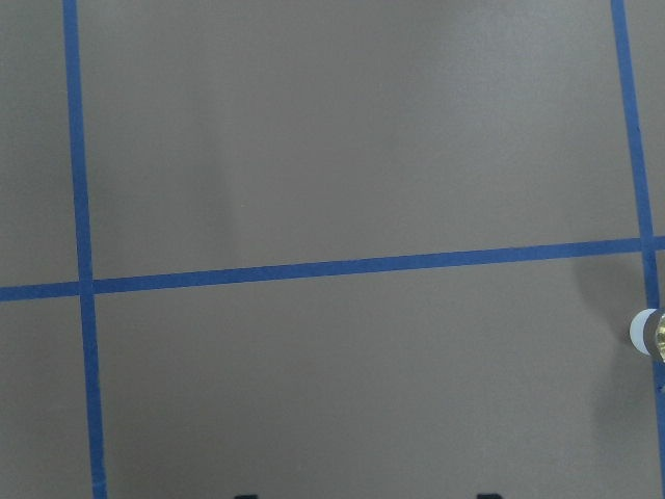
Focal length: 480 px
Q: Tell me the distance from the viewpoint to the surface at (x=105, y=399). (in mm) Number only.
A: 341
Q: How far into the scene is the surface at (x=35, y=251), counting from the camera (mm)? Number only.
A: 343
Q: Give me the range from the camera to the surface at (x=329, y=178). (in mm) Number only.
A: 347
Q: How far would I have to move to get from the surface at (x=583, y=405) to the surface at (x=453, y=22) in a straight line (mm)? Number only.
A: 292
Q: Calculate the distance from the surface at (x=329, y=178) to the surface at (x=35, y=251). (in mm) Number only.
A: 216
Q: Say how far the surface at (x=105, y=399) is from the surface at (x=117, y=402). (in mm) Number only.
A: 9
